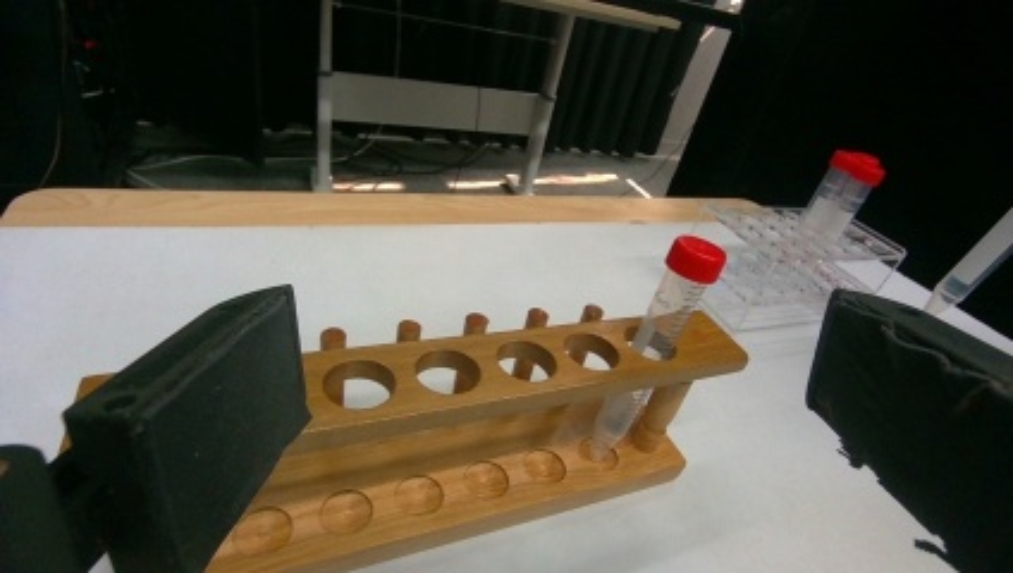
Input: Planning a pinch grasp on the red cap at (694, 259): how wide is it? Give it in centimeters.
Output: 2.0 cm
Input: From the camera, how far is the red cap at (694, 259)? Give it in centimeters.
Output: 19.3 cm
